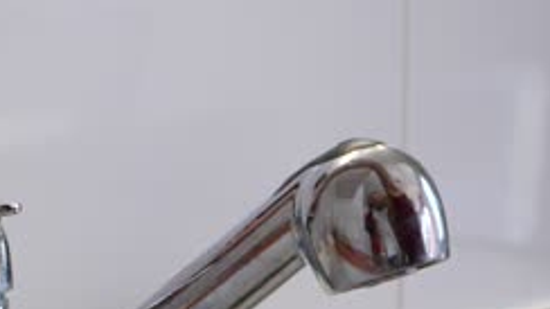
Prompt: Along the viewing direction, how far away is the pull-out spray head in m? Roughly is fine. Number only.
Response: 1.0

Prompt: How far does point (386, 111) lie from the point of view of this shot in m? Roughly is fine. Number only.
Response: 1.5

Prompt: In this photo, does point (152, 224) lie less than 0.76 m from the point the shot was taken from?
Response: Nope.

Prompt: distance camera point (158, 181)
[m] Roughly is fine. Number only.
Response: 1.4

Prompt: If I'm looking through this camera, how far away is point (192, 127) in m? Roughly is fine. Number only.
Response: 1.4

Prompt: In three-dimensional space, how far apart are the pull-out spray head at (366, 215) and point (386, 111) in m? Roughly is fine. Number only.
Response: 0.5

